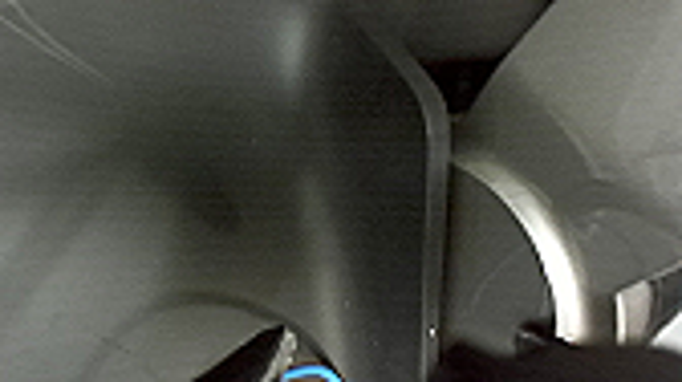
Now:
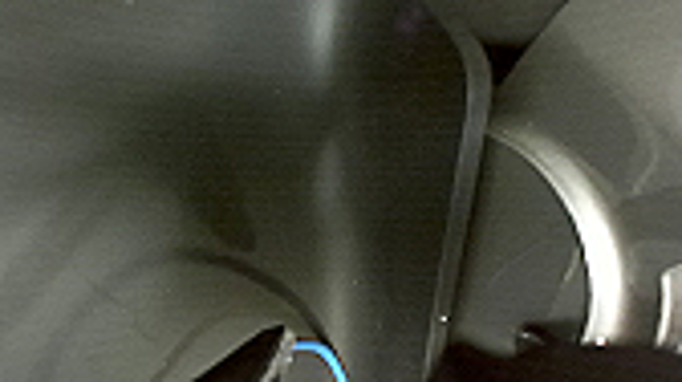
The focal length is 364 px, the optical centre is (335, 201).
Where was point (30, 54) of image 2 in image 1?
[26, 144]
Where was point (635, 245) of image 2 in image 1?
[590, 263]
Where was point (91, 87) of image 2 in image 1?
[83, 164]
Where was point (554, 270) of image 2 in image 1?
[523, 287]
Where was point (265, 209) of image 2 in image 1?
[255, 249]
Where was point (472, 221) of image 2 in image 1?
[449, 243]
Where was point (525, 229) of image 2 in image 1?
[495, 250]
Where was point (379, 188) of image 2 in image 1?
[359, 220]
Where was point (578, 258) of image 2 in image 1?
[542, 276]
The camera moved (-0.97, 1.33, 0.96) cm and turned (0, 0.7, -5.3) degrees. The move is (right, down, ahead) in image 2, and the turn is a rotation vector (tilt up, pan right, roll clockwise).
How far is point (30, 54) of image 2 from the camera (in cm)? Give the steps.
Match in image 1: (26, 144)
Lens distortion: small
With the camera's turn undone = (26, 144) rotated by (0, -0.7, 5.3) degrees = (25, 115)
Shift in y = 115 - 54 = 61 px
Pixels from centre = 115 - 201 = -86 px
Depth = (focal length * move down - pixels from centre * move ahead) / shift = (364 * 1.33 - (-86) * 0.96) / 61 = (484.12 - (-82.56)) / 61 = 566.68 / 61 = 9.3 cm
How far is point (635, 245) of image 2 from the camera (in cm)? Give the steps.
Match in image 1: (590, 263)
Lens distortion: small
With the camera's turn undone = (590, 263) rotated by (0, -0.7, 5.3) degrees = (577, 285)
Shift in x = 577 - 635 = -58 px
Pixels from centre = 577 - 335 = 242 px
Depth = (focal length * move right - pixels from centre * move ahead) / shift = (364 * (-0.97) - 242 * 0.96) / (-58) = (-353.08 - 232.32) / (-58) = -585.4 / (-58) = 10.1 cm
